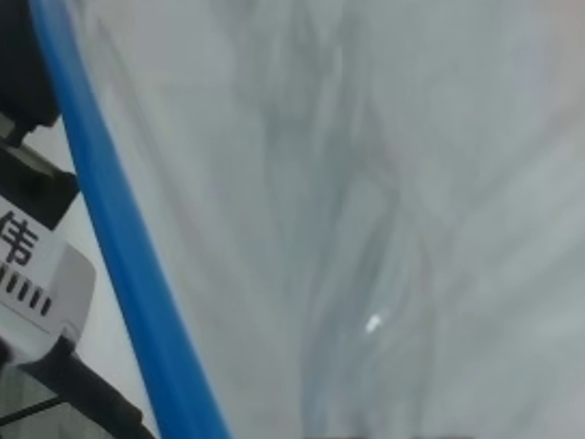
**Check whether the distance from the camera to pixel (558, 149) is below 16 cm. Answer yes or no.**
No

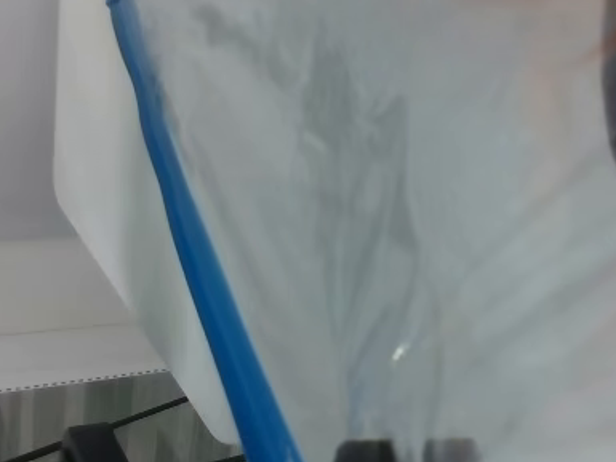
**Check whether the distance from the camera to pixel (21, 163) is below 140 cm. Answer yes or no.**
Yes

